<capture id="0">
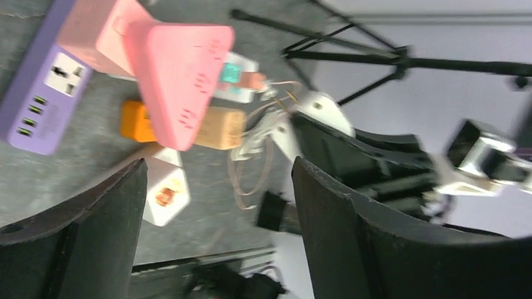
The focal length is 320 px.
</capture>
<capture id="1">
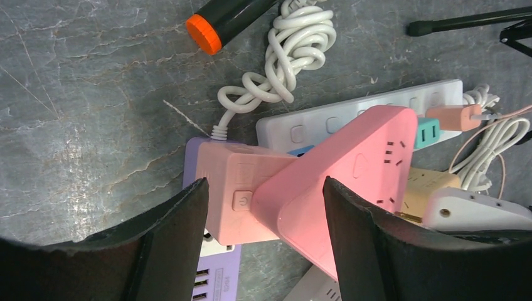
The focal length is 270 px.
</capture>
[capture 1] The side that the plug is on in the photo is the right.
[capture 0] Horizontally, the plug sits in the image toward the left.
